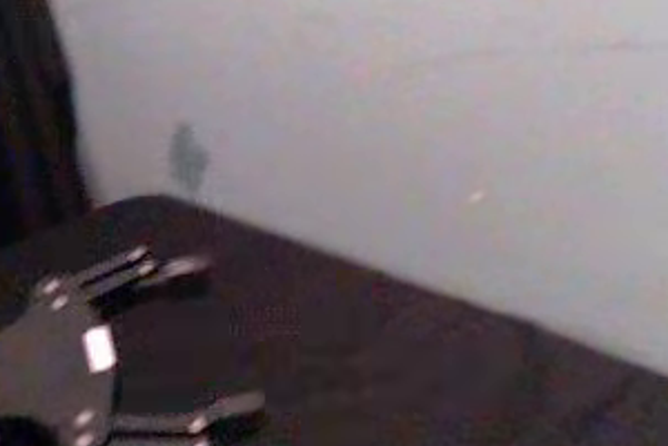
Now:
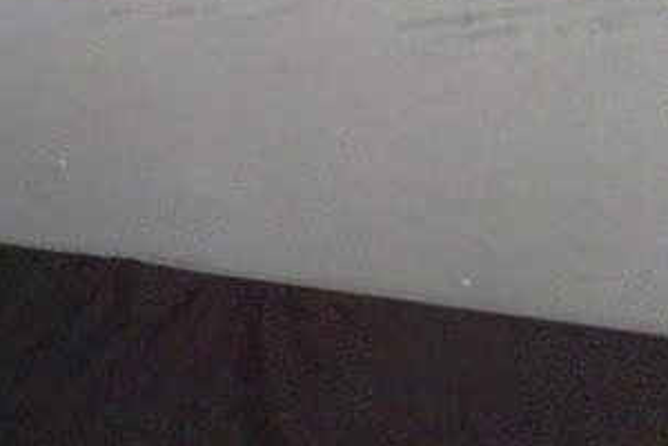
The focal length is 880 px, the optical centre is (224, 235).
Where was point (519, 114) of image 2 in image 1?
out of view
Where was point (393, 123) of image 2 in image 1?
out of view
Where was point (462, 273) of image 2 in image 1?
out of view
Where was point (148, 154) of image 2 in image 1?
[601, 212]
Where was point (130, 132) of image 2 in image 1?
[585, 183]
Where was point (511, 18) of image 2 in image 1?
out of view
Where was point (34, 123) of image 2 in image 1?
[454, 148]
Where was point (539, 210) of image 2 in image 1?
out of view
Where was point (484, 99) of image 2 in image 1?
out of view
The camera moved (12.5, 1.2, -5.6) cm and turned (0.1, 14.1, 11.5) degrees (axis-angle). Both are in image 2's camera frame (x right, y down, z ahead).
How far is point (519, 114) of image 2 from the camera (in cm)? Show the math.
In image 1: out of view, so can't triangulate
Estimated depth ≈ 40.0 cm
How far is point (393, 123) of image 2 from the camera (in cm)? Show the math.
In image 1: out of view, so can't triangulate
Estimated depth ≈ 44.2 cm
